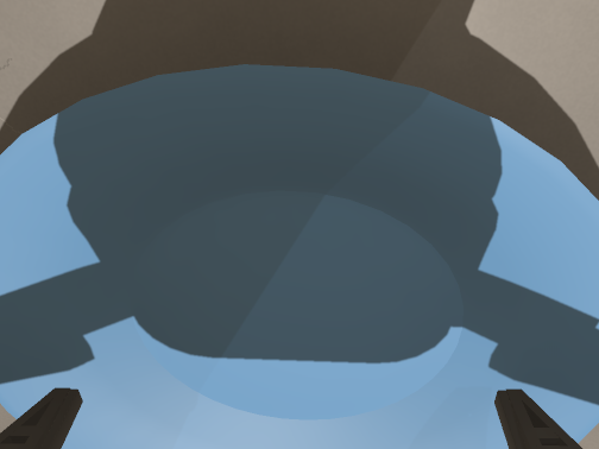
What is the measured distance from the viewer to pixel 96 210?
11.0 centimetres

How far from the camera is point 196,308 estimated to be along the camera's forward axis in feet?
0.452

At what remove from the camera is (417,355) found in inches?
5.64

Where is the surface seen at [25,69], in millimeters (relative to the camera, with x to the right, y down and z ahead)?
(-54, -31, 105)

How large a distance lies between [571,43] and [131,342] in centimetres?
12.9

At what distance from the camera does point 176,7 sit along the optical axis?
9.5 centimetres

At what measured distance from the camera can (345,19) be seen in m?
0.094

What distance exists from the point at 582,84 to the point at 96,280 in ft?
0.380

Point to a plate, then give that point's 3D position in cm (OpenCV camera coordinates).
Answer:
(290, 288), at (-0.2, 1.6, 13.1)

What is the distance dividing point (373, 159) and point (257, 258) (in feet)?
0.139

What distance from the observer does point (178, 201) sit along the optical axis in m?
0.114

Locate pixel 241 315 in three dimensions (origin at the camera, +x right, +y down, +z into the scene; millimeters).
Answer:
(-15, 24, 138)

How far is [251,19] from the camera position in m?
0.095

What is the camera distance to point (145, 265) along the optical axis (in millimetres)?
129
